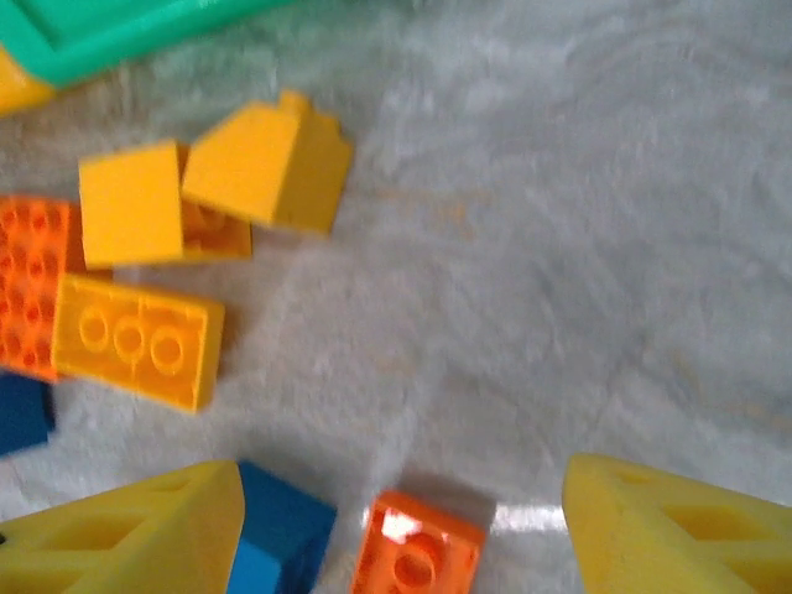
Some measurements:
| the blue brick at (287, 526) left-right relation to gripper | left |
| jaw tip to the orange brick at (422, 550) distance | 4.9 cm |
| the square yellow brick at (139, 222) left/right from fingers | left: 7.5 cm |
| the square yellow brick at (139, 222) vert. offset from the tool axis, wrist cam | up: 3.3 cm |
